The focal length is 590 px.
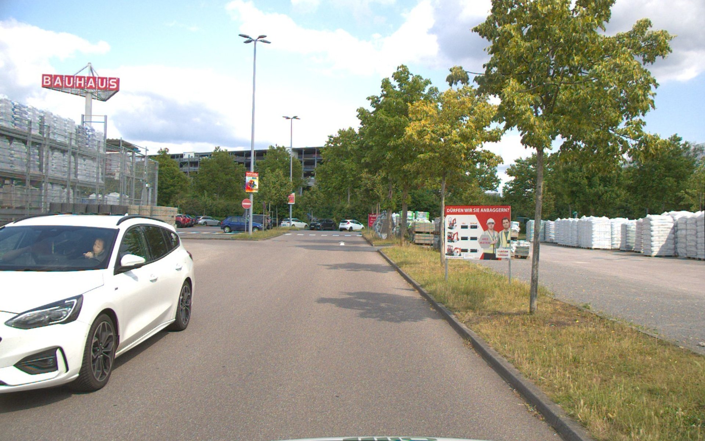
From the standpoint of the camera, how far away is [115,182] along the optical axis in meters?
26.1

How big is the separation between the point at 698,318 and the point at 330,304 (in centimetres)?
586

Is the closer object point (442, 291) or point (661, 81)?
point (661, 81)

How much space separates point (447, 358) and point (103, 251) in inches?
184

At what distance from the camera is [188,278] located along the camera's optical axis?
786 centimetres

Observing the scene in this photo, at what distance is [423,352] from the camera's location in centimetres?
687

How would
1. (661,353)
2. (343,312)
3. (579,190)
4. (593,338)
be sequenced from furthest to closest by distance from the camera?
(579,190)
(343,312)
(593,338)
(661,353)

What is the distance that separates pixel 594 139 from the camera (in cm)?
802

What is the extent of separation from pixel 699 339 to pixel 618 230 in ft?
105

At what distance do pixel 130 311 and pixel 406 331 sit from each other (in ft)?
12.2

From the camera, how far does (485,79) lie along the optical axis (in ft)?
27.3

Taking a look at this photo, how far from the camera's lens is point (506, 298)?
10022mm

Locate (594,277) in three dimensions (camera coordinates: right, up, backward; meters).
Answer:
(6.41, -1.56, -16.07)

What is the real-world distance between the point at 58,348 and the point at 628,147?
6380mm

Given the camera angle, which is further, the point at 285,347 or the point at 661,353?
the point at 285,347

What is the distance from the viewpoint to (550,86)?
7.92 meters

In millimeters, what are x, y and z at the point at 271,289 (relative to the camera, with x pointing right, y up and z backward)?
(-1857, -1466, -12665)

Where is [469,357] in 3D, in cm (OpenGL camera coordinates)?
(124, -148, -658)

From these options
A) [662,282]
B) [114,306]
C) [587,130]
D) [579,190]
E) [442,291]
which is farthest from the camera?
[579,190]

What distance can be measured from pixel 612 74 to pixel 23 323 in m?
7.11

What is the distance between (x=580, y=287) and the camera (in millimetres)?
13487

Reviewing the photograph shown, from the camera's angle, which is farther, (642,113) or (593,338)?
(642,113)

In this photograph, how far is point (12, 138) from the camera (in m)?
18.1
